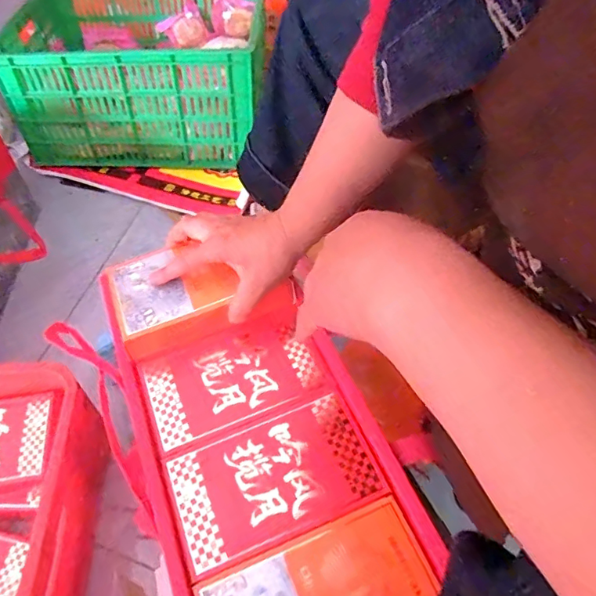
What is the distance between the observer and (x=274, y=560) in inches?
15.81

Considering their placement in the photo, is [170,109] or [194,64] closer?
[194,64]

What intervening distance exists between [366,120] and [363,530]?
0.314 m

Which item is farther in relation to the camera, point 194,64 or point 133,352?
point 194,64

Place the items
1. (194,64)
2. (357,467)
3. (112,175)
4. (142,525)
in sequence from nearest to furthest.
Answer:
1. (357,467)
2. (142,525)
3. (194,64)
4. (112,175)

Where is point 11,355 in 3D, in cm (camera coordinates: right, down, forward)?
(-43.5, 8.7, 72.4)

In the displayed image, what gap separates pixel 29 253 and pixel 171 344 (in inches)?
15.59

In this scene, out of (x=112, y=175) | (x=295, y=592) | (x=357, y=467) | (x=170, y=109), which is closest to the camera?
(x=295, y=592)

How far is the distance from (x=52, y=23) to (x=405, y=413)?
1.086 metres

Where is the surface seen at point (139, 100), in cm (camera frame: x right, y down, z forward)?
(-30.1, -37.5, 87.9)

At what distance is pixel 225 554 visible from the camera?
40.2 cm

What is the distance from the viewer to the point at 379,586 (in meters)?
0.392

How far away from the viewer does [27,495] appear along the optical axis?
55.1 cm

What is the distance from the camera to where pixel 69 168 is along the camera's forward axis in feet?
3.190

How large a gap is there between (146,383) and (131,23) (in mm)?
947

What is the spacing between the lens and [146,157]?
0.974 m

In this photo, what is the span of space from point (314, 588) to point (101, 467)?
0.329 meters

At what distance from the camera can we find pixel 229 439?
17.61 inches

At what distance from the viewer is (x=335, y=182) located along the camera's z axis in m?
0.416

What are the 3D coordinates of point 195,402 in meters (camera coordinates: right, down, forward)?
(-0.096, 0.094, 0.464)

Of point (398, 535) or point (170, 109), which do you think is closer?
point (398, 535)

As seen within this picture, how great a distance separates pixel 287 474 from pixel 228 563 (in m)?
0.077

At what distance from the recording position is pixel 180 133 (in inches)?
36.82
